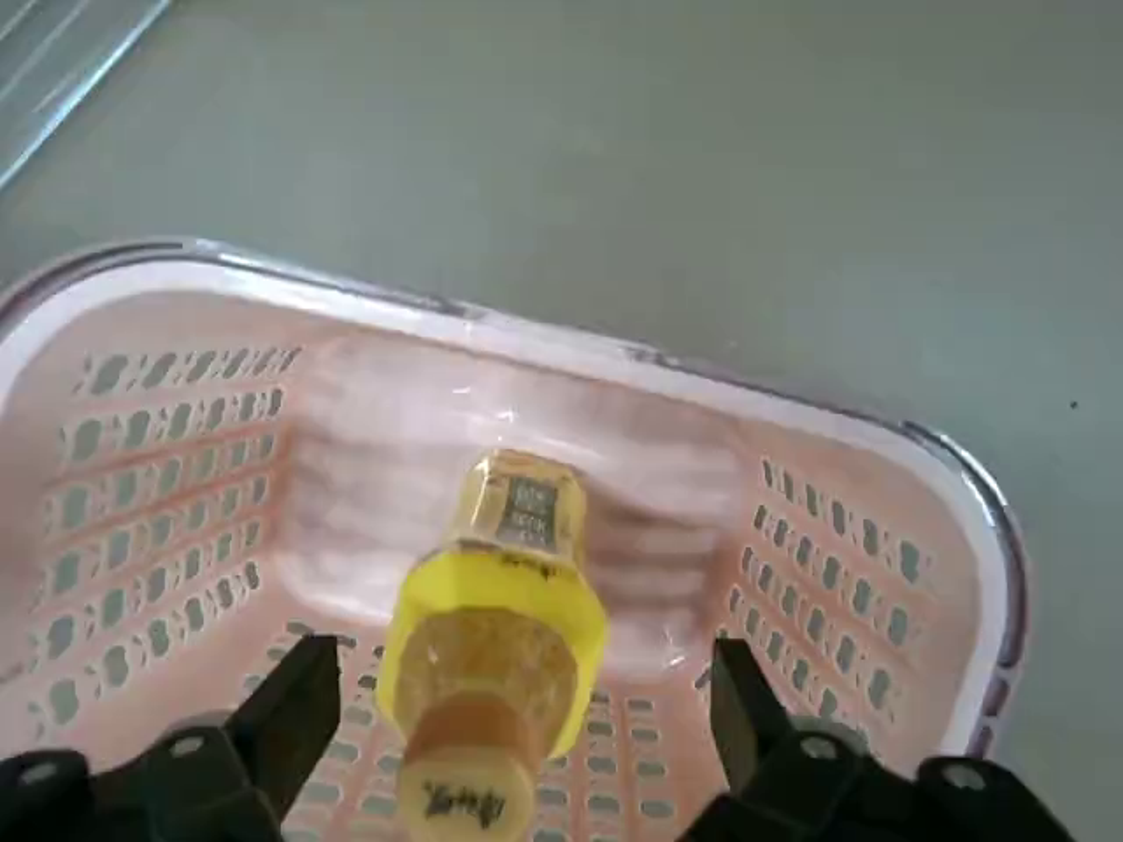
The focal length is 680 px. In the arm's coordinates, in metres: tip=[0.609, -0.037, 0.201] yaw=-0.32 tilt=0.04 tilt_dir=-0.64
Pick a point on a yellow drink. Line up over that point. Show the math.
Yellow drink: at (492, 641)
Spot straight below the gripper: (530, 612)
Gap right in the picture ≈ -0.010 m
Gap up in the picture ≈ -0.004 m
Picture right, in the arm's axes = (cos(yaw), sin(yaw)) = (cos(-0.32), sin(-0.32)) = (0.949, -0.315)
Picture up, in the arm's axes = (-sin(yaw), cos(yaw)) = (0.315, 0.949)
Move = gap right × picture right + gap up × picture up = -0.010 × (0.949, -0.315) + (-0.004) × (0.315, 0.949) = (-0.011, -0.001) m
Goal = tip + move = (0.609, -0.037) + (-0.011, -0.001) = (0.598, -0.038) m
Distance to move = √((-0.011)² + (-0.001)²) = 0.011 m
Lined up already (within 0.02 m)? 0.011 < 0.02, so yes
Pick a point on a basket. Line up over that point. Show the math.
Basket: at (878, 509)
Spot straight below the gripper: (530, 612)
Gap right in the picture ≈ 0.112 m
Gap up in the picture ≈ 0.014 m
Picture right, in the arm's axes = (cos(yaw), sin(yaw)) = (cos(-0.32), sin(-0.32)) = (0.949, -0.315)
Picture up, in the arm's axes = (-sin(yaw), cos(yaw)) = (0.315, 0.949)
Move = gap right × picture right + gap up × picture up = 0.112 × (0.949, -0.315) + 0.014 × (0.315, 0.949) = (0.111, -0.022) m
Goal = tip + move = (0.609, -0.037) + (0.111, -0.022) = (0.720, -0.059) m
Distance to move = √(0.111² + (-0.022)²) = 0.113 m
Lined up already (within 0.02 m)? 0.113 ≥ 0.02, so no
